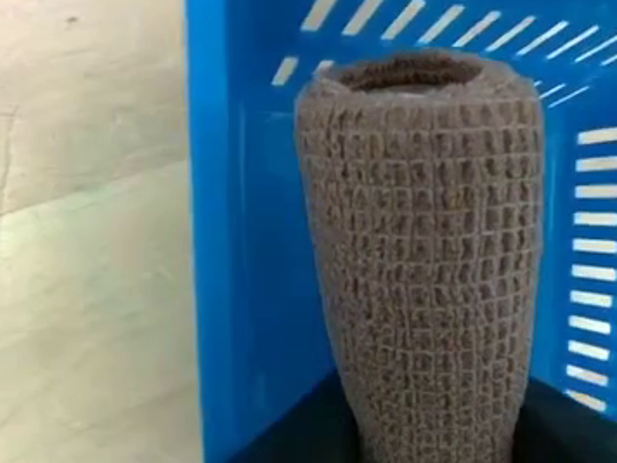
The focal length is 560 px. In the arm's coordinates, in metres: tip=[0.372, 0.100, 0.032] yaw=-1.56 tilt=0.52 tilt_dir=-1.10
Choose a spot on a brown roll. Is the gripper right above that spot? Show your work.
Brown roll: pixel (423, 276)
Going straight down, the gripper lands at: (349, 342)
Error right in the picture: about -0.020 m, after correcting for the viewing angle (in raw pixels, the point is right of the landing spot)
Error up in the picture: about 0.025 m
Picture right, in the arm's axes = (cos(yaw), sin(yaw)) = (cos(-1.56), sin(-1.56)) = (0.011, -1.000)
Picture up, in the arm's axes = (-sin(yaw), cos(yaw)) = (1.000, 0.011)
Move = error right * picture right + error up * picture up = -0.020 * (0.011, -1.000) + 0.025 * (1.000, 0.011) = (0.025, 0.020) m
Target = tip + move = (0.372, 0.100) + (0.025, 0.020) = (0.397, 0.120) m
Length of the move = sqrt(0.025^2 + 0.020^2) = 0.032 m
Lined up (within 0.02 m)? 0.032 >= 0.02, so no
